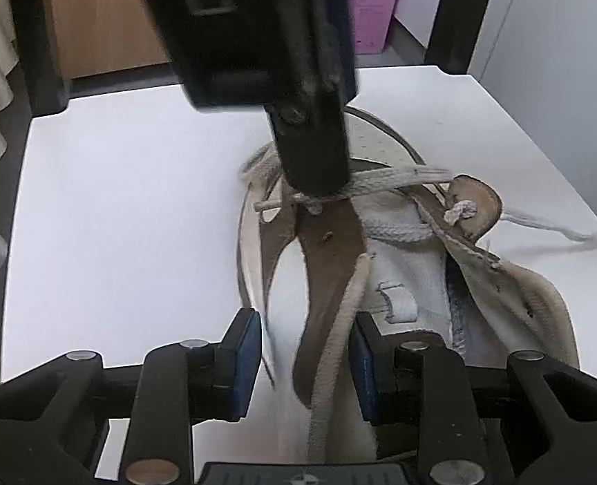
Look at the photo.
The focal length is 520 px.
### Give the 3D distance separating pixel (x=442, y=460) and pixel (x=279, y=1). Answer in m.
0.067 m

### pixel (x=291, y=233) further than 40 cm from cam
no

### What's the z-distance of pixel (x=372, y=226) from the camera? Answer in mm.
175 mm

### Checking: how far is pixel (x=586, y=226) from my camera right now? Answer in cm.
29.2 cm

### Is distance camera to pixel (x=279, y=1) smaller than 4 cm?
no

